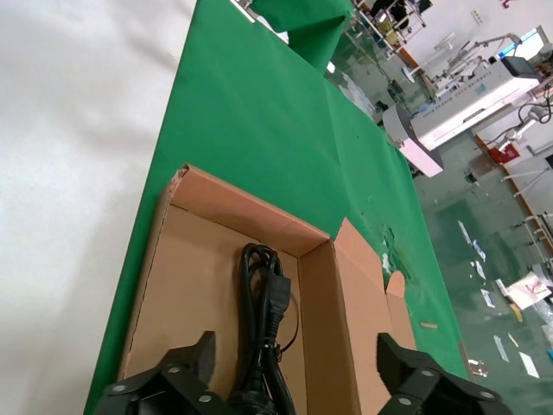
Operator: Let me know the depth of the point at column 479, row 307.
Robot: 285.8 centimetres.
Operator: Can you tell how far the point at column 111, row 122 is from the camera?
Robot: 30.0 centimetres.
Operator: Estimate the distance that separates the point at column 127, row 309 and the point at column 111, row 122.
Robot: 16.7 centimetres.
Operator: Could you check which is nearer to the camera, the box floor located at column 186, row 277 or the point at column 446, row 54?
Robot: The box floor located at column 186, row 277.
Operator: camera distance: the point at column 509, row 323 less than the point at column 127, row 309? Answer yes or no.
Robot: No.
